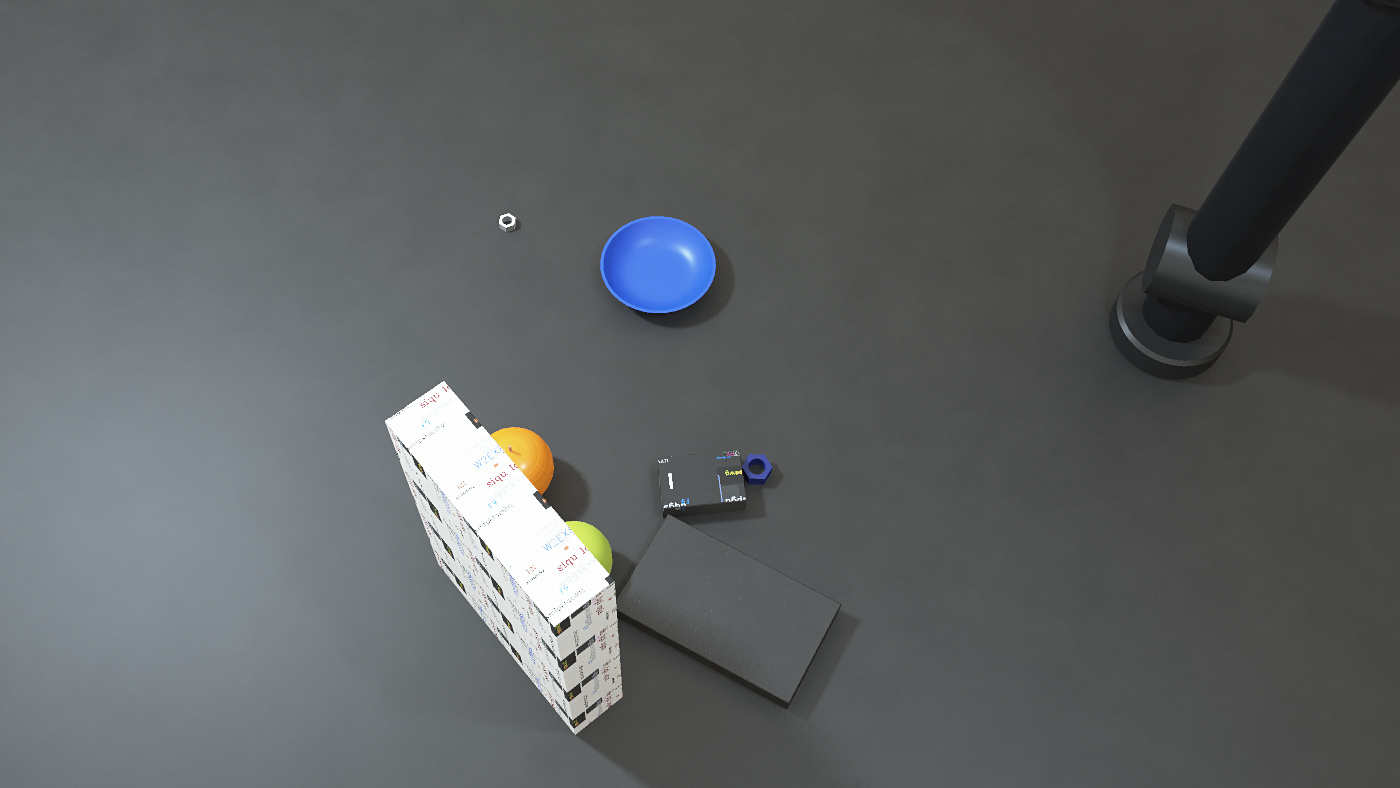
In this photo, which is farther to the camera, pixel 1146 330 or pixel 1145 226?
pixel 1145 226

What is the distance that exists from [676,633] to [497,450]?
30.9 centimetres

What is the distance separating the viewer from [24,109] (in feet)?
4.994

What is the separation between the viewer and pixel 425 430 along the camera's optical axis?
102.7 cm

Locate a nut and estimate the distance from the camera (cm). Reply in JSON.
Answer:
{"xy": [756, 461], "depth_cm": 134.2}

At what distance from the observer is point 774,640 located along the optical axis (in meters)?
1.244

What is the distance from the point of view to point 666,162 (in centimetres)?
151.4

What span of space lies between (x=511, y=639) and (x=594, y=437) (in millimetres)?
245

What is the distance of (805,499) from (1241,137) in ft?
2.202

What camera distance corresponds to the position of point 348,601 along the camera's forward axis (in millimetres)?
1271

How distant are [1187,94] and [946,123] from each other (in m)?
0.282

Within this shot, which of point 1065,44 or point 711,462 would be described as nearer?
point 711,462

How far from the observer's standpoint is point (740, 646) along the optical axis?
1.240 meters

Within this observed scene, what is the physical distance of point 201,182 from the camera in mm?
1484

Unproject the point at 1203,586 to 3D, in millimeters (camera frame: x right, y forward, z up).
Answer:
(470, 1303, -180)

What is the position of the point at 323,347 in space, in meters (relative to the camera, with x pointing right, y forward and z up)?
(-0.376, 1.394, 0.046)

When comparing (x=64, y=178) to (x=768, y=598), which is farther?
(x=64, y=178)

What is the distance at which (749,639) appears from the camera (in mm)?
1244
